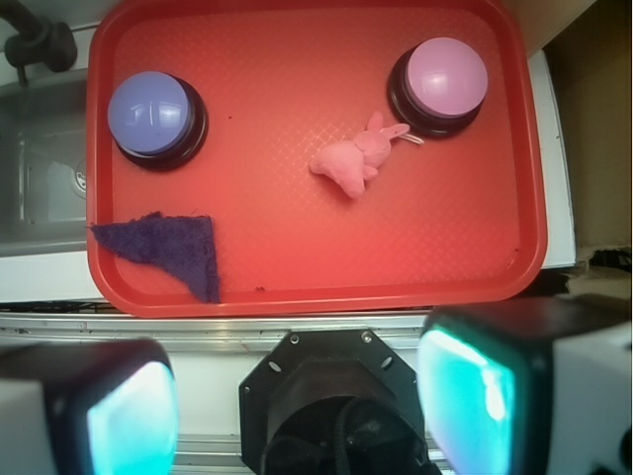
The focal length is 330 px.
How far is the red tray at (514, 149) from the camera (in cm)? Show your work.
Physical size ≈ 40.9 cm
Edges: (87, 159), (540, 159)
Size in pixels = 540 - 87 = 453 px
Distance = focal length * physical size / size in pixels = 330 * 40.9 / 453 = 29.8 cm
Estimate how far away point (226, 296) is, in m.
0.28
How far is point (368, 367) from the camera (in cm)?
25.7
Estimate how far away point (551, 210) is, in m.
0.29
